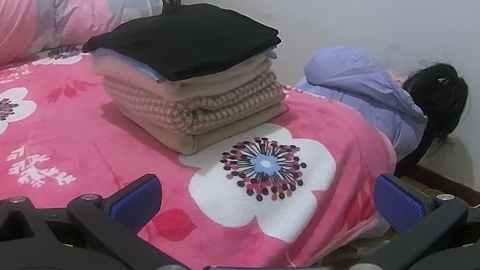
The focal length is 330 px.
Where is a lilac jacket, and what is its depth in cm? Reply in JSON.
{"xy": [364, 95], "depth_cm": 81.9}
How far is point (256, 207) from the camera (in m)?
0.427
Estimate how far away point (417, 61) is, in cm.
118.6
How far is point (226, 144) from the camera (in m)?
0.526
